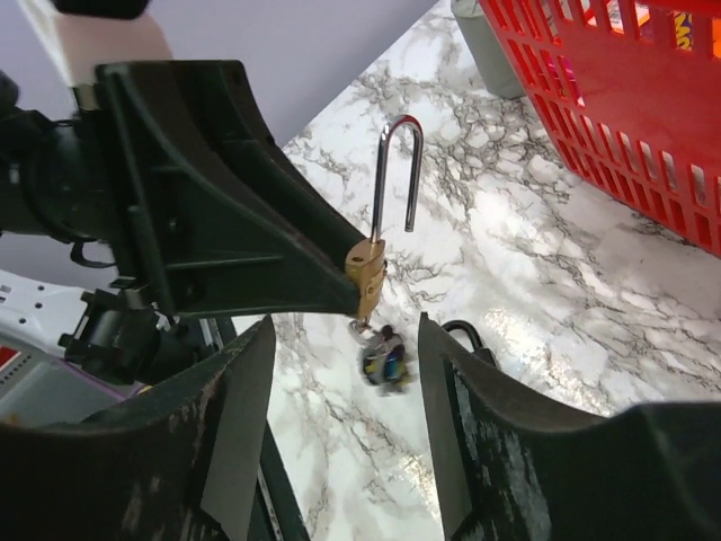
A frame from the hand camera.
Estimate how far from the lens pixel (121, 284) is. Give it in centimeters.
18.2 cm or so.
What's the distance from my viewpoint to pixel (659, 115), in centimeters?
About 22.4 cm.
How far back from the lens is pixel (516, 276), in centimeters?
It's roughly 38.0 cm from the lens.
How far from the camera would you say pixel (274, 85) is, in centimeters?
67.3 cm or so.
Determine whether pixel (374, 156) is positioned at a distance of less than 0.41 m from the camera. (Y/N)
N
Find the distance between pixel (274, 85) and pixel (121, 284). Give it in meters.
I get 0.572 m.
